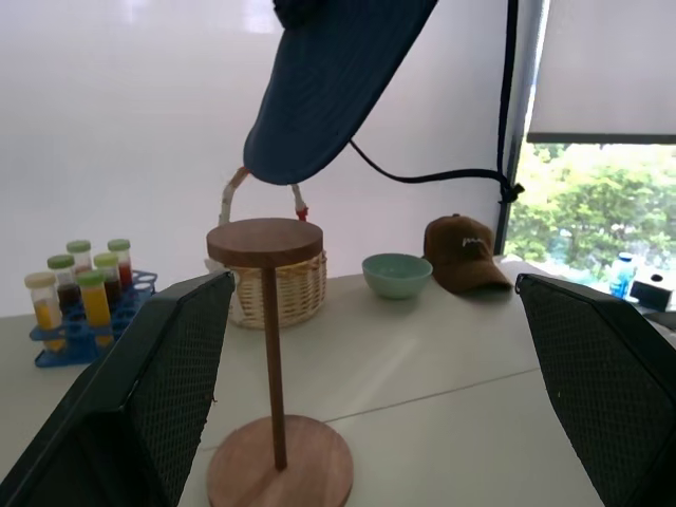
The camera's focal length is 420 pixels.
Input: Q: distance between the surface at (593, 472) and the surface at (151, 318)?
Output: 85 mm
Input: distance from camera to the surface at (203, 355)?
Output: 83 mm
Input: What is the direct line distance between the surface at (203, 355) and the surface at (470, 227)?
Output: 789 mm
